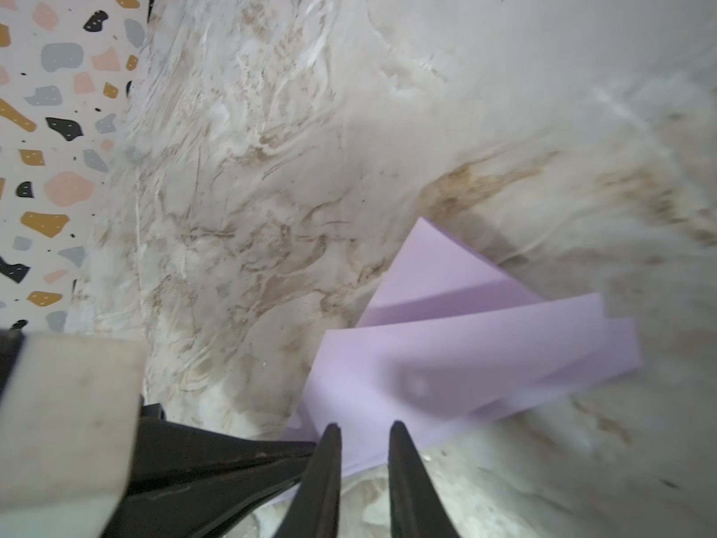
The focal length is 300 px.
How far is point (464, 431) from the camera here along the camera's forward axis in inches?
4.53

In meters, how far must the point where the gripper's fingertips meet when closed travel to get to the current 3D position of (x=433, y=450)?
0.043

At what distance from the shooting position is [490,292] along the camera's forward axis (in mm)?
113

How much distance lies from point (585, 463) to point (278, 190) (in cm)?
20.5

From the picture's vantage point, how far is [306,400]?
0.536ft

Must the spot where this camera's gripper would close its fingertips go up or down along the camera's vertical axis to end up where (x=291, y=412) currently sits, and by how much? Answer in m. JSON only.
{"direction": "down", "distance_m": 0.025}

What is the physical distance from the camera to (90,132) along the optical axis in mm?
532

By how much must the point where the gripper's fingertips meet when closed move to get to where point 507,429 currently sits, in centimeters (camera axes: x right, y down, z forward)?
(5.2, 0.4, 1.2)

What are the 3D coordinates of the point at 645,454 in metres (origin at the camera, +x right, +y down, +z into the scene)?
(0.083, 0.050, 0.085)

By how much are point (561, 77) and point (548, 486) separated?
0.137 meters

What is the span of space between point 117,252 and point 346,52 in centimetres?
39.1

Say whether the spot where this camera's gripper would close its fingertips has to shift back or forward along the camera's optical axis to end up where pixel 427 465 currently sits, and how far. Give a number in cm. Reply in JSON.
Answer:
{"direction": "forward", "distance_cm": 2.7}

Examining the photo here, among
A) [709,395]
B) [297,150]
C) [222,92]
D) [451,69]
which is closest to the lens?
[709,395]

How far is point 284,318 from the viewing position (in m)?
0.187

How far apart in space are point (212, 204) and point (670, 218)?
287mm

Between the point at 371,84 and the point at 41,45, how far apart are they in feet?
2.013

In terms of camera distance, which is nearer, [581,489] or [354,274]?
[581,489]

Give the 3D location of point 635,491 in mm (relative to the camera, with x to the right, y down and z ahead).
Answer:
(80, 60, 85)

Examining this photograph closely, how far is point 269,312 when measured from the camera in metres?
0.196

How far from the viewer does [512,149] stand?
0.121 metres

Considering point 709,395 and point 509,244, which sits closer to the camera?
point 709,395

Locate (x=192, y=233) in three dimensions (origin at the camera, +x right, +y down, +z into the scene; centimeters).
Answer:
(-15.3, -3.0, 28.2)

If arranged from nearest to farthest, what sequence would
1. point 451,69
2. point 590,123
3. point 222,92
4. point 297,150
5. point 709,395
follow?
point 709,395, point 590,123, point 451,69, point 297,150, point 222,92

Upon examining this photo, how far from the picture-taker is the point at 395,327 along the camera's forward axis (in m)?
0.137

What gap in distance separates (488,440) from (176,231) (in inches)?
12.30

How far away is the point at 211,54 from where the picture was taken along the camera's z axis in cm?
32.3

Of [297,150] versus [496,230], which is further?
[297,150]
